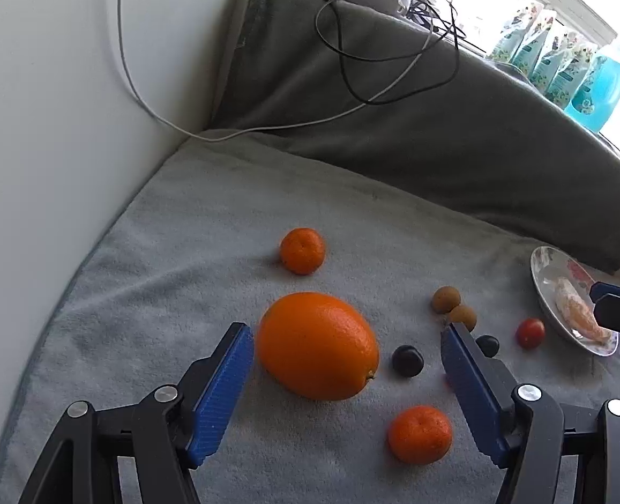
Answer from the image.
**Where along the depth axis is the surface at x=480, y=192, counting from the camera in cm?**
roughly 41.9 cm

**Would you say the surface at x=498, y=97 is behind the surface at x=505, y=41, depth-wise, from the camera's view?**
no

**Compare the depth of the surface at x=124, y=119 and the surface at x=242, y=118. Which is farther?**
the surface at x=242, y=118

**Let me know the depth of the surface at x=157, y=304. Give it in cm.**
roughly 20.8 cm

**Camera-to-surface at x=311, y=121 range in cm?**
roughly 39.6 cm

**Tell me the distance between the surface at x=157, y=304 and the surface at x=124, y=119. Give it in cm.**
roughly 14.1 cm

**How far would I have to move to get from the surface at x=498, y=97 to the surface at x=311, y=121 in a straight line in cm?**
roughly 24.0 cm

